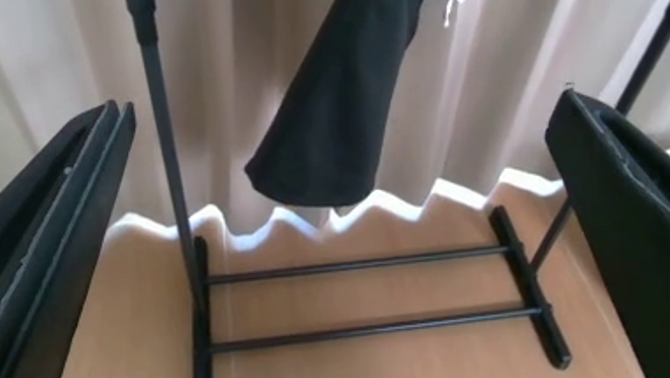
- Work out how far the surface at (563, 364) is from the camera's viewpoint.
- 1280 millimeters.
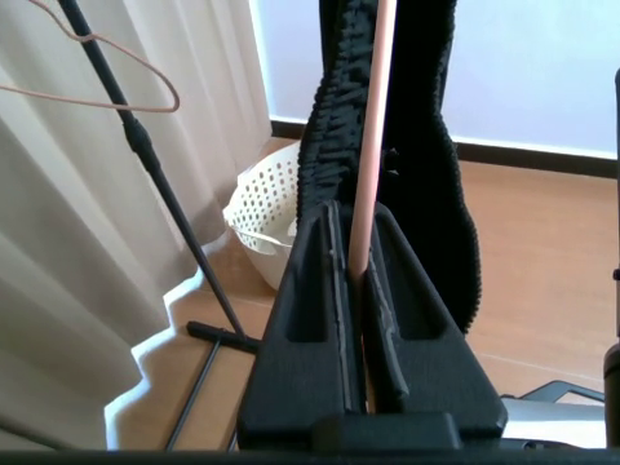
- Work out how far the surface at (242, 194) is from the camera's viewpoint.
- 1342 millimeters.
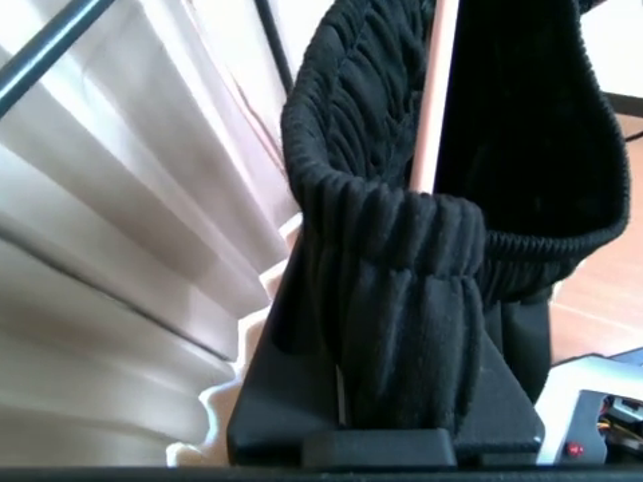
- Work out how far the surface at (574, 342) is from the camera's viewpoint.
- 1280 millimeters.
